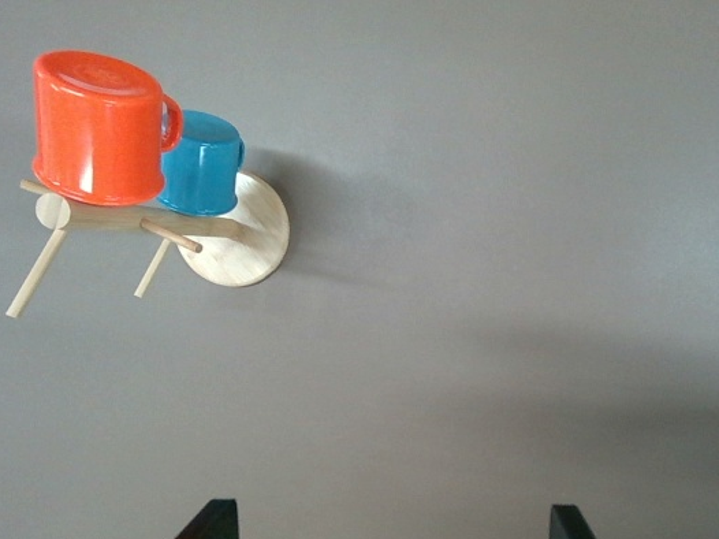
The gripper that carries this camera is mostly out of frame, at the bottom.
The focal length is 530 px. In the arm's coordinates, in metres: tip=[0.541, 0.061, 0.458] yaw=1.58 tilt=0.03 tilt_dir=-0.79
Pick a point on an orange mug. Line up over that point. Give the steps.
Orange mug: pixel (103, 140)
Spot straight below the gripper: (428, 344)
Error right in the picture ≈ -0.185 m
Error up in the picture ≈ 0.164 m
Picture right, in the arm's axes = (cos(yaw), sin(yaw)) = (cos(1.58), sin(1.58)) = (-0.009, 1.000)
Picture up, in the arm's axes = (-sin(yaw), cos(yaw)) = (-1.000, -0.009)
Move = error right · picture right + error up · picture up = -0.185 · (-0.009, 1.000) + 0.164 · (-1.000, -0.009) = (-0.162, -0.186) m
Goal = tip + move = (0.541, 0.061) + (-0.162, -0.186) = (0.379, -0.125) m
Distance to move = √((-0.162)² + (-0.186)²) = 0.247 m
Already lined up (within 0.02 m)? 0.247 ≥ 0.02, so no
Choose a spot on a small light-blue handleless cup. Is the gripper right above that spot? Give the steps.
Small light-blue handleless cup: pixel (200, 170)
Spot straight below the gripper: (428, 344)
Error right in the picture ≈ -0.187 m
Error up in the picture ≈ 0.173 m
Picture right, in the arm's axes = (cos(yaw), sin(yaw)) = (cos(1.58), sin(1.58)) = (-0.009, 1.000)
Picture up, in the arm's axes = (-sin(yaw), cos(yaw)) = (-1.000, -0.009)
Move = error right · picture right + error up · picture up = -0.187 · (-0.009, 1.000) + 0.173 · (-1.000, -0.009) = (-0.171, -0.189) m
Goal = tip + move = (0.541, 0.061) + (-0.171, -0.189) = (0.370, -0.128) m
Distance to move = √((-0.171)² + (-0.189)²) = 0.255 m
Lined up (within 0.02 m)? 0.255 ≥ 0.02, so no
